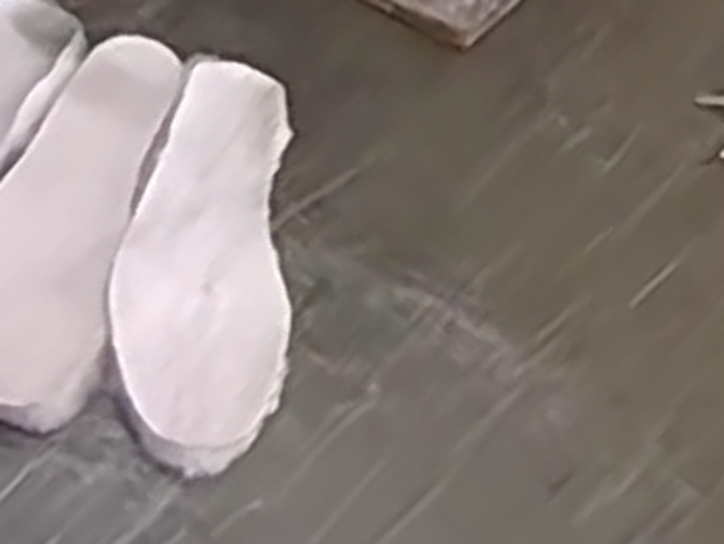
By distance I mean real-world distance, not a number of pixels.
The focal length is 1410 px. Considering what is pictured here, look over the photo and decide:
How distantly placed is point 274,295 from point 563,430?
0.527 ft

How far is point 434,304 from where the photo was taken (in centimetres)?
76.8

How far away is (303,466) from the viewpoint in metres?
0.689

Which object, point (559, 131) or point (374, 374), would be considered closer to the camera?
point (374, 374)

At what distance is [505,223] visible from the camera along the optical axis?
803 millimetres

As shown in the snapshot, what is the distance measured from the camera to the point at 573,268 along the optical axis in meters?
0.786

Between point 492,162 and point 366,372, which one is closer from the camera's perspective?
point 366,372

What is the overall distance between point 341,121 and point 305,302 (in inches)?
5.28

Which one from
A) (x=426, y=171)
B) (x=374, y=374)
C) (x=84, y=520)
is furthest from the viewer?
(x=426, y=171)

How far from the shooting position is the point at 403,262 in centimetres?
78.4

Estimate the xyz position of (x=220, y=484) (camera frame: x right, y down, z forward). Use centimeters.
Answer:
(-6.8, 10.2, 67.3)

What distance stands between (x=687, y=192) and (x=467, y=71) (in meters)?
0.152

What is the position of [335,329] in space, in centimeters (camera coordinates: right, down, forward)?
(-1.4, 3.0, 74.6)

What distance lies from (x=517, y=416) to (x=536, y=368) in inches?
1.26

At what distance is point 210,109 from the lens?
0.815 meters

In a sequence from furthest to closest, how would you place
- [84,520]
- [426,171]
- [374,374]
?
[426,171]
[374,374]
[84,520]

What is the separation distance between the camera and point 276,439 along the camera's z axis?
2.280 ft

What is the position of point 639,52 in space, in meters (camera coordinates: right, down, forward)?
(0.173, -0.137, 0.905)

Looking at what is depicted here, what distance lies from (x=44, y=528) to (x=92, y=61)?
0.306 m

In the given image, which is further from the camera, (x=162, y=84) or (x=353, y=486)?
(x=162, y=84)

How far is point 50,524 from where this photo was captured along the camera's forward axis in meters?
0.655

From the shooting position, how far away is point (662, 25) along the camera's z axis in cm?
92.6

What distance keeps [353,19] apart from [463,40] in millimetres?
70
